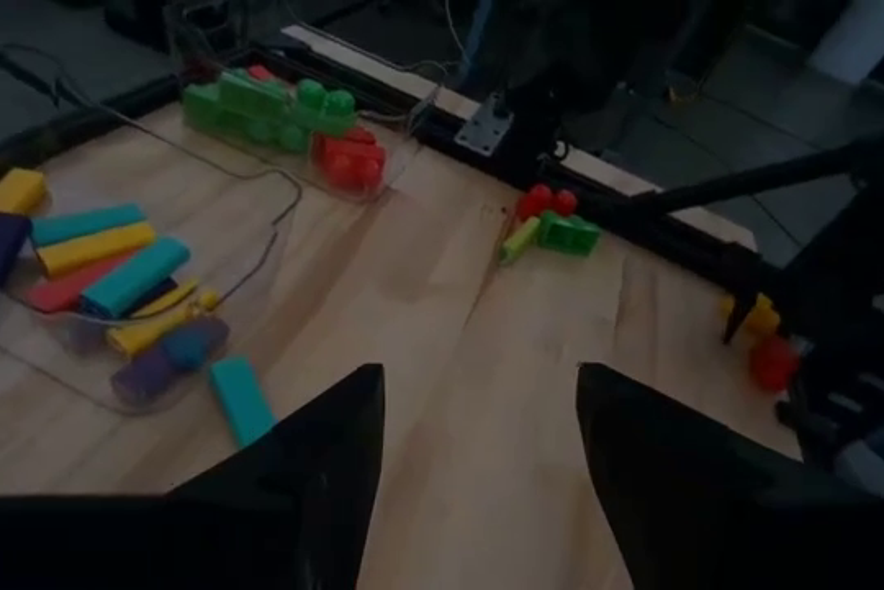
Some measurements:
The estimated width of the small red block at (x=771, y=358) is 4.7 cm.
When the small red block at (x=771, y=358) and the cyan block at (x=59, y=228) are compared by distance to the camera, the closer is the cyan block.
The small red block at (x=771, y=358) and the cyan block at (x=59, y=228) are 64.2 cm apart.
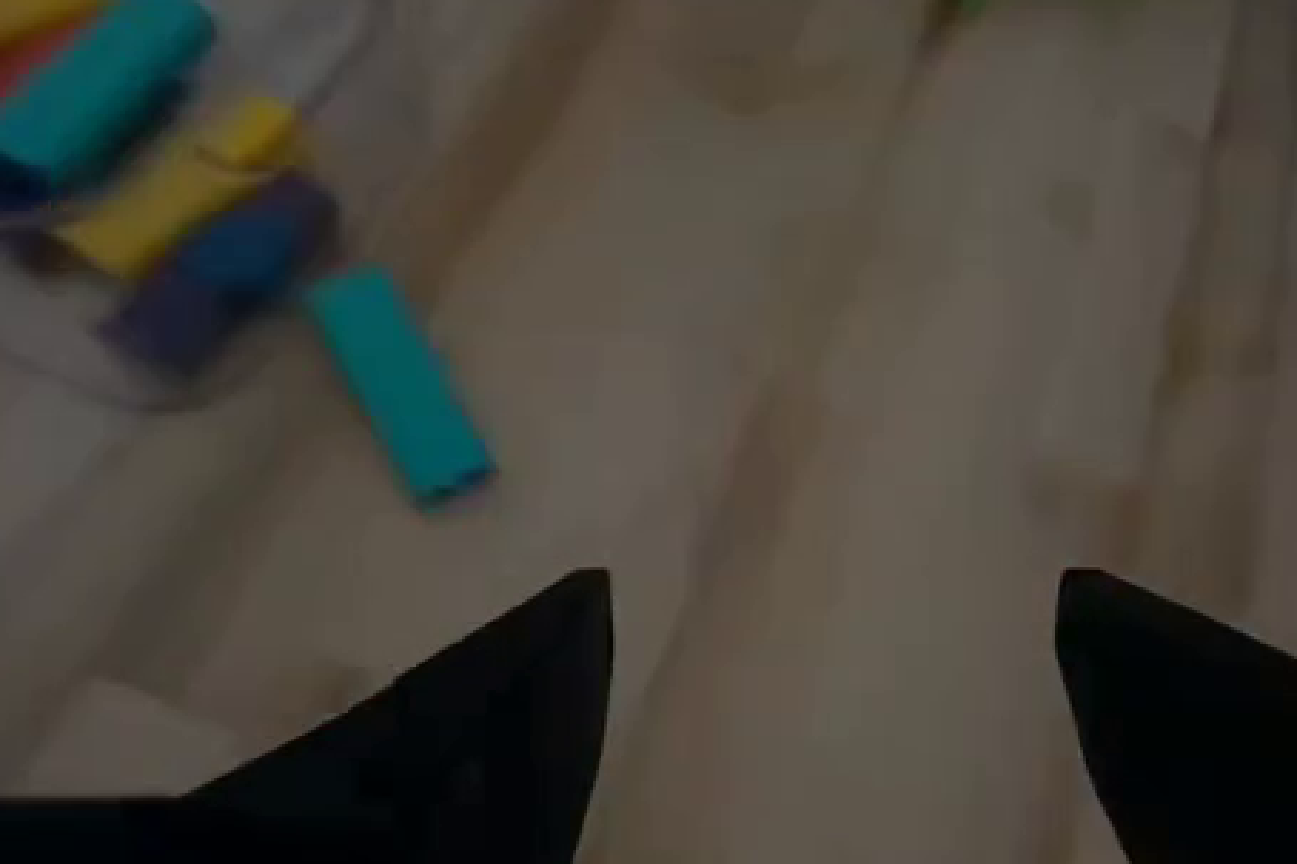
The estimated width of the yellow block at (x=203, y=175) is 2.4 cm.
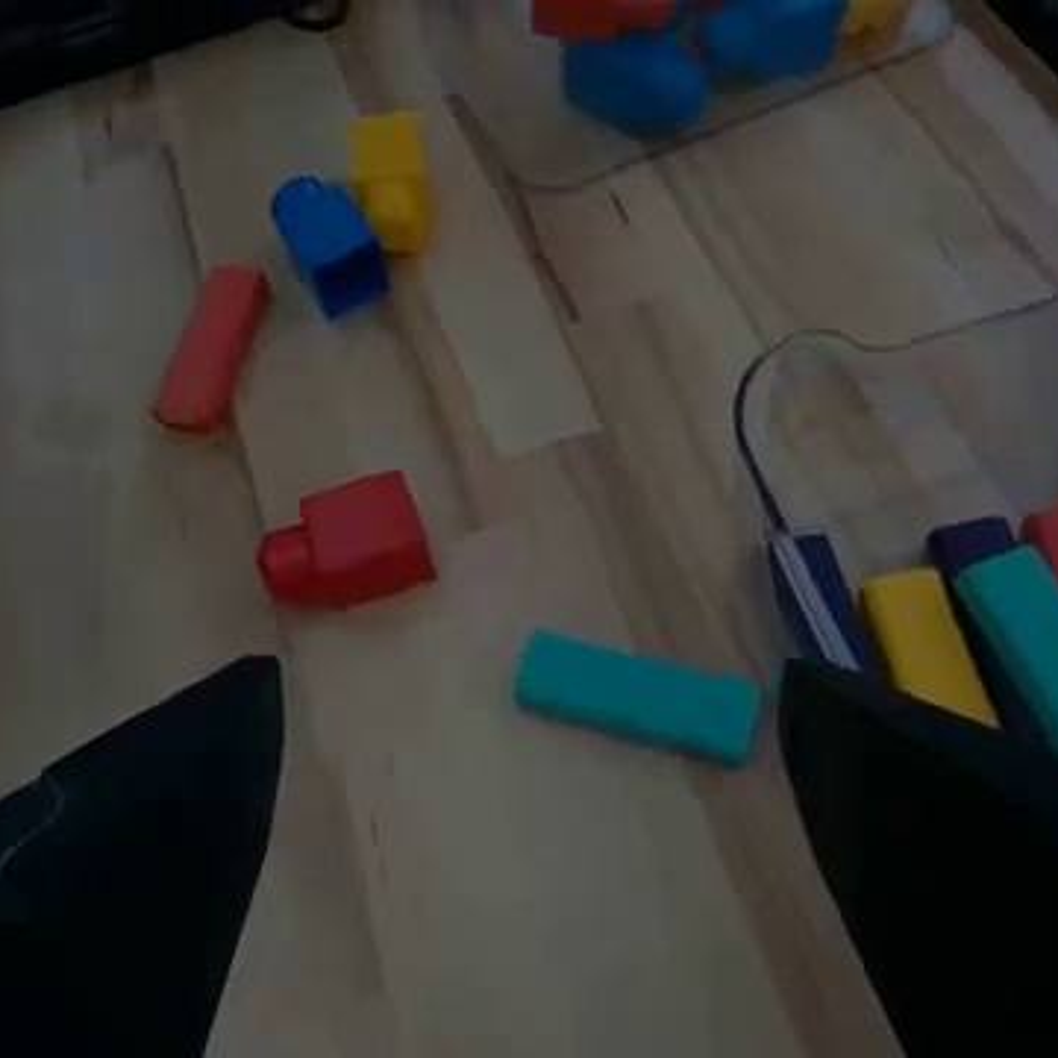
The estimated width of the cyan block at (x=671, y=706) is 2.6 cm.
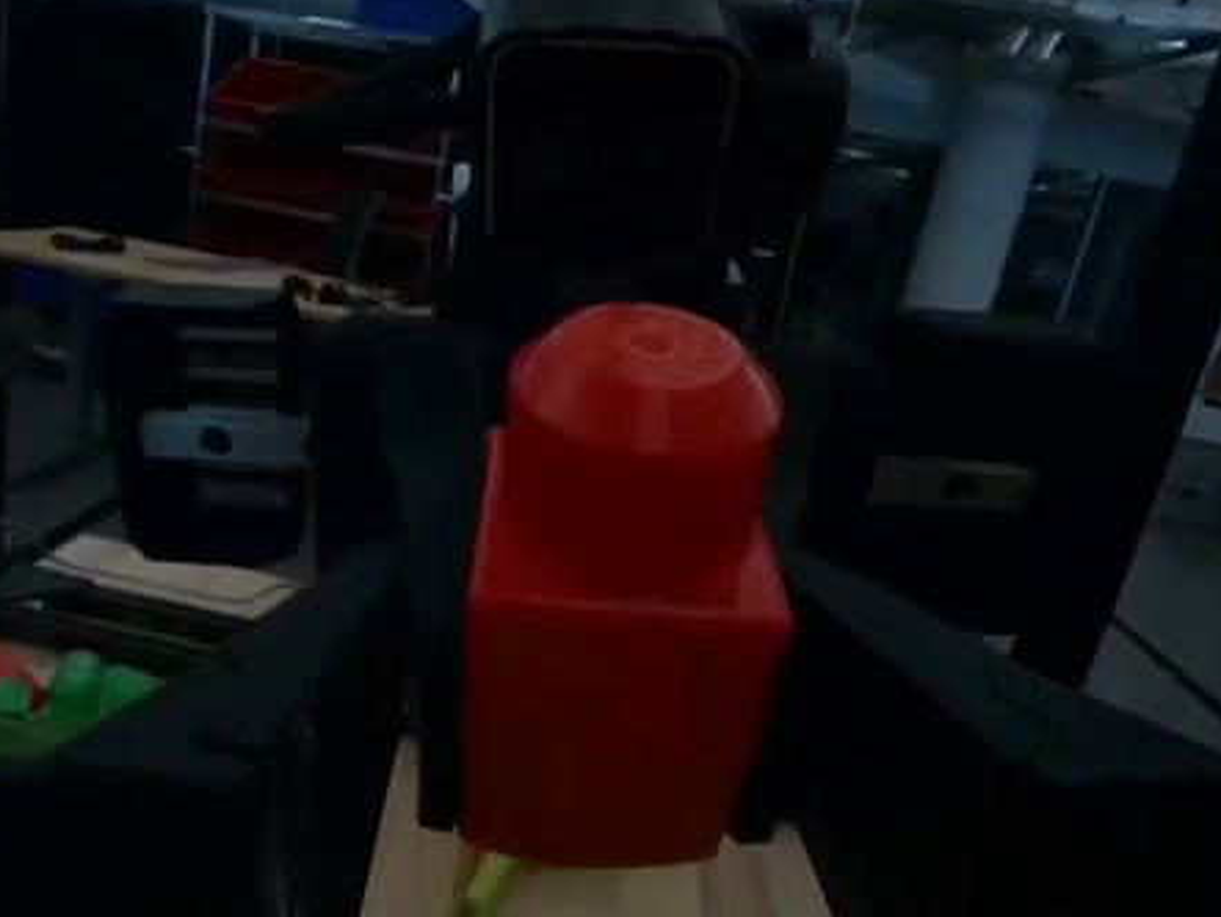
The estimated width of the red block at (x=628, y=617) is 2.9 cm.
